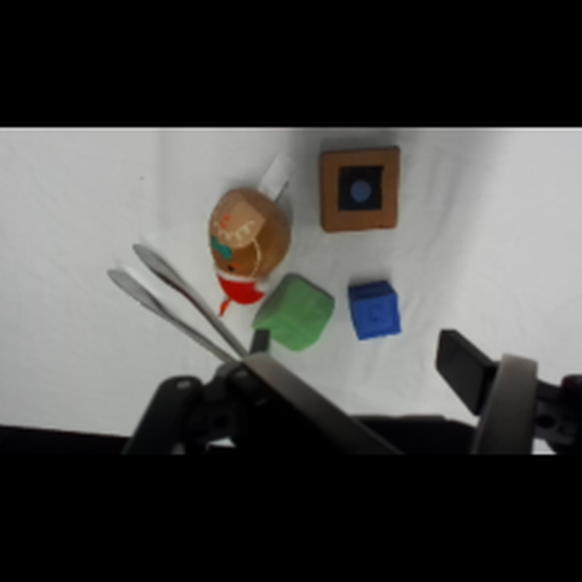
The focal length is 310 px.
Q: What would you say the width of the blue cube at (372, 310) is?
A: ~0.059 meters
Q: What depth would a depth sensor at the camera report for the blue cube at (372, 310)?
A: ~0.399 meters
